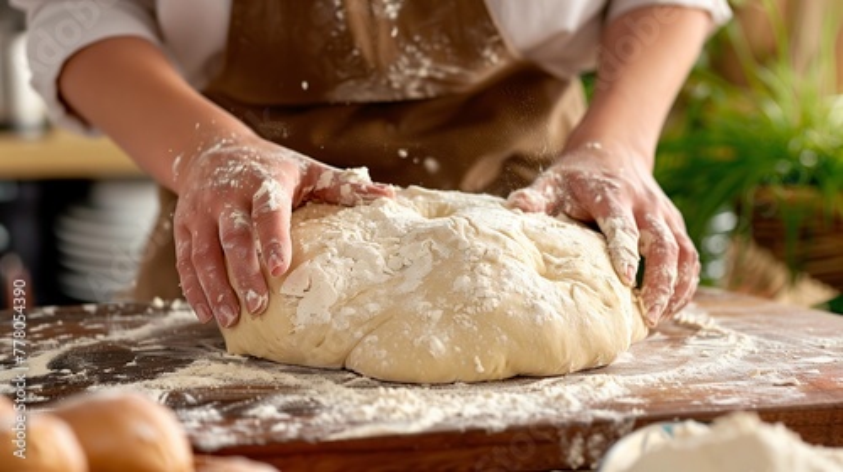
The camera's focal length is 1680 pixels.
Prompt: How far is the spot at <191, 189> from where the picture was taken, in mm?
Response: About 1242 millimetres from the camera.

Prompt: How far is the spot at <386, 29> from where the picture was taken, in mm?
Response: About 1388 millimetres from the camera.

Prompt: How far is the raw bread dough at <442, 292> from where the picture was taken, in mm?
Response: About 1168 millimetres from the camera.

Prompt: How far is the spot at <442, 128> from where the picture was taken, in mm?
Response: About 1425 millimetres from the camera.

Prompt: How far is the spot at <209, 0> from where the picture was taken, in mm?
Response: About 1409 millimetres from the camera.

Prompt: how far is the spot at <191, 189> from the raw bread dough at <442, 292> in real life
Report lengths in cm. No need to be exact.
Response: About 21 centimetres, straight-line.

